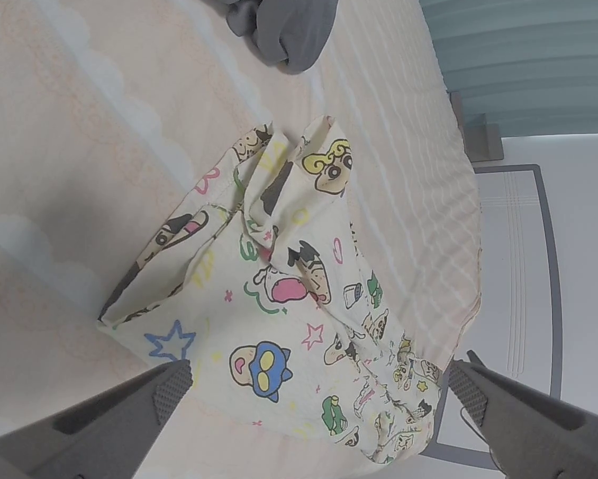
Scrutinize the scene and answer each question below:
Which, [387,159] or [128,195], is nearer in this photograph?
[128,195]

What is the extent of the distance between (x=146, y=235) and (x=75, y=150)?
0.165 feet

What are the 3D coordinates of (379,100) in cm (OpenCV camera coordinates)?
(11.7, -20.6, 36.8)

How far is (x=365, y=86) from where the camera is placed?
13.04 inches

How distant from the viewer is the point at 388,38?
429mm

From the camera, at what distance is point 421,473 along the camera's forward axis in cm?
74.3

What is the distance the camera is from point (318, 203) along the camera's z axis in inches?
6.64

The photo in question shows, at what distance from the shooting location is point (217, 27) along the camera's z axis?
15.1 centimetres

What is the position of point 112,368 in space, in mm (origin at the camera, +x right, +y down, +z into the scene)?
(-87, 60, 108)

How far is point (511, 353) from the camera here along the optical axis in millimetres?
819

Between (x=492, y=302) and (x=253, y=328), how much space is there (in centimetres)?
116.8

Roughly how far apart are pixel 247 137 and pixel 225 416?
0.601 ft

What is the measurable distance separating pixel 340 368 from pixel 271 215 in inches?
7.32

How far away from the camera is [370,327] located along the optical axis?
0.999 feet

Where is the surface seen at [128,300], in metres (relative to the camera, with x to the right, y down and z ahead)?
(-0.076, 0.027, 0.112)

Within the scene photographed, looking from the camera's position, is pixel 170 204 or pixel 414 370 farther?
pixel 414 370

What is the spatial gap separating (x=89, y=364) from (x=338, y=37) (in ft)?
1.21

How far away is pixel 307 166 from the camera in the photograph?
16.9 cm

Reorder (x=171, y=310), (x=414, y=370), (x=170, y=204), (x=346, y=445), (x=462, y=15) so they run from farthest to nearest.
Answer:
1. (x=462, y=15)
2. (x=414, y=370)
3. (x=346, y=445)
4. (x=170, y=204)
5. (x=171, y=310)

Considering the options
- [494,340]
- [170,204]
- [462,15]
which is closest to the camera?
[170,204]

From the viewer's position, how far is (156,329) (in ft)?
0.36

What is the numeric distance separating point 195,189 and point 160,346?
0.08 meters

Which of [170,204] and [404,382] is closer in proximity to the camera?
[170,204]
